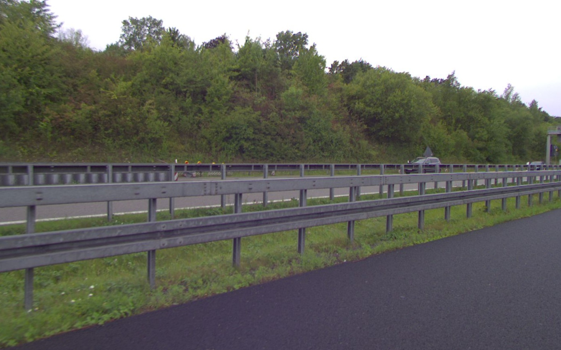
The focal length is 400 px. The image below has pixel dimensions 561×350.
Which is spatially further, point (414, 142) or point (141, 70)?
point (414, 142)

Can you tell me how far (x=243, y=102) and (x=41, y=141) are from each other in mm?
17821

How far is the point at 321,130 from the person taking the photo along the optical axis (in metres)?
42.1

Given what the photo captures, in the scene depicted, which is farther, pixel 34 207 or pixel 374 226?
pixel 374 226

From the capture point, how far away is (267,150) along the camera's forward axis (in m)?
38.6

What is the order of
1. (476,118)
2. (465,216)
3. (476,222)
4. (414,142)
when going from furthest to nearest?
(476,118), (414,142), (465,216), (476,222)

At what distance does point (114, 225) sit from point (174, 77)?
32.2 m

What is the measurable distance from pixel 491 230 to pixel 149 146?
92.6 ft

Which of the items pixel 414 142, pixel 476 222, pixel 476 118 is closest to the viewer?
pixel 476 222

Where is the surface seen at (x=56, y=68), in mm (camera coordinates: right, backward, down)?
(-18997, -32583, -8709)

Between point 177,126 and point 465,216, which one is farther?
point 177,126

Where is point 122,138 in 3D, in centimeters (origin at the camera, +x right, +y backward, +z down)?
(-1293, -3209, -291)

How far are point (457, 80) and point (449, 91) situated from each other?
261 centimetres

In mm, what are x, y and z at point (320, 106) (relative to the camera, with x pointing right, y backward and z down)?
(4468, -45268, -7416)

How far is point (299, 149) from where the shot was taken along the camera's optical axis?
40305mm

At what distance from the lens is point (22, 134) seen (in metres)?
29.3

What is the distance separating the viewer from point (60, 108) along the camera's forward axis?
99.7 ft

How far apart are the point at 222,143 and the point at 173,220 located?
2818cm

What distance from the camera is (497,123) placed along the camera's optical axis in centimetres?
6904

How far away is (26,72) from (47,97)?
106 inches

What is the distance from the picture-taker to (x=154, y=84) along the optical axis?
3641cm

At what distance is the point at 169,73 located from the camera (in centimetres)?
3786

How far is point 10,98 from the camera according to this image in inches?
1064
